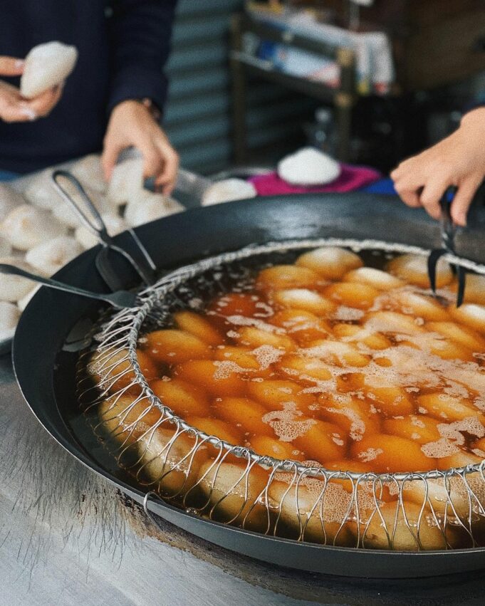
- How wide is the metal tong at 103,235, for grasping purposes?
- 0.06 m
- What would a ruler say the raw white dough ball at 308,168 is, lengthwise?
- 0.11 m
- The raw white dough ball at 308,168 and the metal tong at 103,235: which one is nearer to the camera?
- the metal tong
